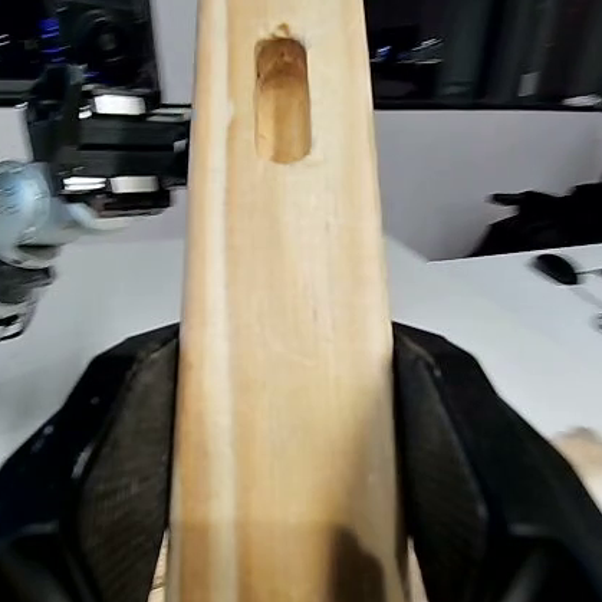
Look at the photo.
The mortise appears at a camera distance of ninety-eight millimetres.
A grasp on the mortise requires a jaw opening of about eleven millimetres.
